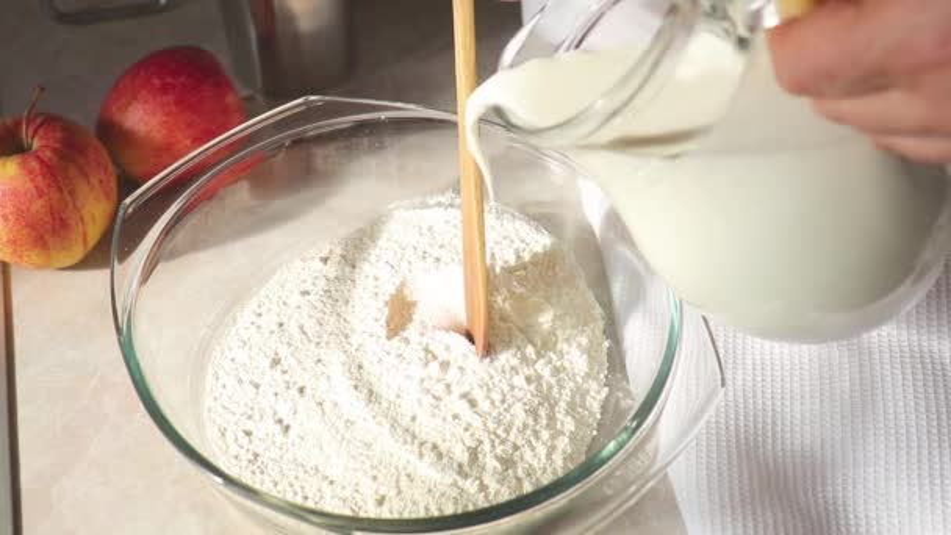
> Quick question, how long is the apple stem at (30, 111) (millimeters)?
Maybe 29 millimeters.
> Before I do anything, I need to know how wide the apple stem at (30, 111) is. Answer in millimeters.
Best guess: 3 millimeters.
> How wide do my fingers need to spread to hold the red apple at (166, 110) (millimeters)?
Looks like 71 millimeters.
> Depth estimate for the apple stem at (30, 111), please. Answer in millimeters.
758 millimeters.
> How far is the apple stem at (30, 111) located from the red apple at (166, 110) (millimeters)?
Straight line: 68 millimeters.
